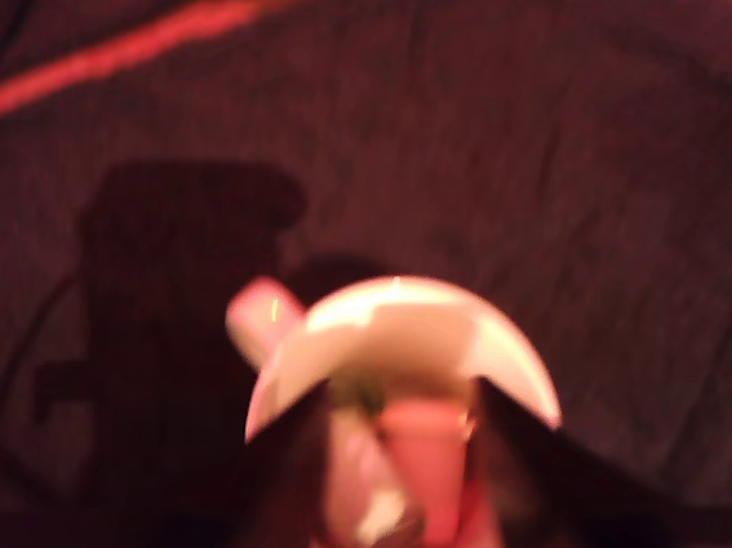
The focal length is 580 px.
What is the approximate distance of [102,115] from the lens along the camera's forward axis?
28.8cm

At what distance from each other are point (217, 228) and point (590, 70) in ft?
0.710

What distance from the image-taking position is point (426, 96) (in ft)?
1.000

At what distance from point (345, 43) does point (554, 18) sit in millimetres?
122

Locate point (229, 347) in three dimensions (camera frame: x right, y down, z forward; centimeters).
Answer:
(-5.6, 3.0, 24.0)

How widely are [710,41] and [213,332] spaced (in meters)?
0.313

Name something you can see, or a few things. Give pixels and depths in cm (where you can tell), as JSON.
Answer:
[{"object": "cup", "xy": [400, 320], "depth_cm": 17.7}, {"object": "coffee capsule", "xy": [420, 462]}]

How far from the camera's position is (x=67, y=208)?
0.266 metres

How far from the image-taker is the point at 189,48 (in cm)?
30.9

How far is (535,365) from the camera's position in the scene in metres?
0.164

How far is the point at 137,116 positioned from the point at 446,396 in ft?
0.675

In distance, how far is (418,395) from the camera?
0.196 m

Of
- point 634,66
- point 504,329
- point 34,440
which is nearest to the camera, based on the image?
point 504,329

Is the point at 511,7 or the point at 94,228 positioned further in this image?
the point at 511,7

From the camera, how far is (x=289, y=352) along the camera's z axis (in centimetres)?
16.2

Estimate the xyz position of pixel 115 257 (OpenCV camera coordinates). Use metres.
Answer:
(-0.109, -0.007, 0.257)

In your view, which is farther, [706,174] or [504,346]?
[706,174]

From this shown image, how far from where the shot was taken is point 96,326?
0.794 ft
